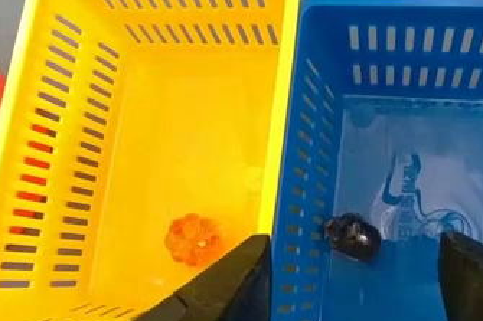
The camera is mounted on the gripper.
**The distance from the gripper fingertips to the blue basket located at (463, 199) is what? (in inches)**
4 inches

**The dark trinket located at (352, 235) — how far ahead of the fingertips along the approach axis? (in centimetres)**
8 centimetres

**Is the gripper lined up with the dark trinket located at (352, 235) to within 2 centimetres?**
No

